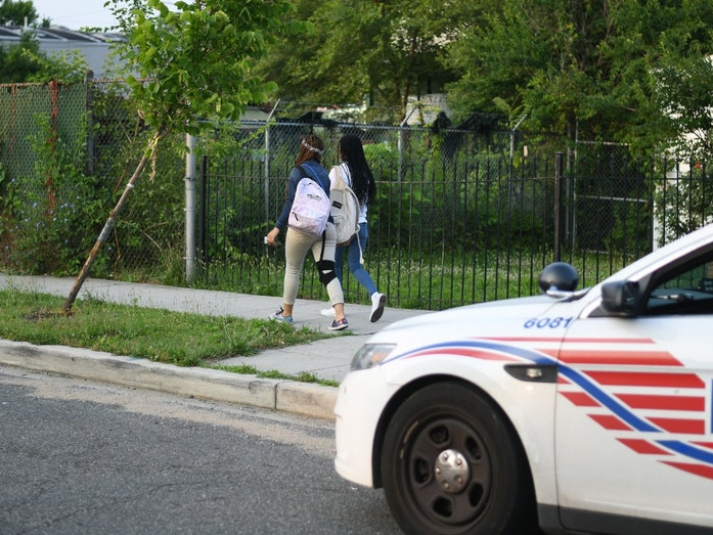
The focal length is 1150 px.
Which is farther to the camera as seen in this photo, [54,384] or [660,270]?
[54,384]

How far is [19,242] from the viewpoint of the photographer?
590 inches

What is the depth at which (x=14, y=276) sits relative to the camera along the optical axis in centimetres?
1482

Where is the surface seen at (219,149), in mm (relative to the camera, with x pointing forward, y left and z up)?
(13801, 1635, 1405)

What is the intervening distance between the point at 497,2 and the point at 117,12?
17.0 m

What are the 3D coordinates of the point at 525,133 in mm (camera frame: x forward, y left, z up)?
(22901, -3379, 2684)

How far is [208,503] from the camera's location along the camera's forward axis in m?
5.65

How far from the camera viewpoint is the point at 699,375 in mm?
4142

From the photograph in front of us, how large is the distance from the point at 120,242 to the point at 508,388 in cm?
1081

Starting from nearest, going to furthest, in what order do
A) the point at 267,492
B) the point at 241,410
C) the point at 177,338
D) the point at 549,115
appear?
the point at 267,492
the point at 241,410
the point at 177,338
the point at 549,115

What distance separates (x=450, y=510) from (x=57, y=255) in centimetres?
1109

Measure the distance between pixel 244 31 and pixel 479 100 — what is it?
15.3m

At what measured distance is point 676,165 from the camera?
11.0 metres

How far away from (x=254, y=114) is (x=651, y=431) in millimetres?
23615

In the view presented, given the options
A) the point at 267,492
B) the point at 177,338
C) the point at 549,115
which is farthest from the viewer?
the point at 549,115

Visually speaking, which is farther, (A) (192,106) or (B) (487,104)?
(B) (487,104)

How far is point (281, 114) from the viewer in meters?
25.2

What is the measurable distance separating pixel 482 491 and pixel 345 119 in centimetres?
2096

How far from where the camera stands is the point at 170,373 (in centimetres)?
874

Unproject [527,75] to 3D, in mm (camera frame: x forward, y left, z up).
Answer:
(23443, -3501, 3943)

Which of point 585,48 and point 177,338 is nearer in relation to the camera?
point 177,338

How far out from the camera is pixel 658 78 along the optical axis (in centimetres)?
1665

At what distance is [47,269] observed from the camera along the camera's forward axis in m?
15.1
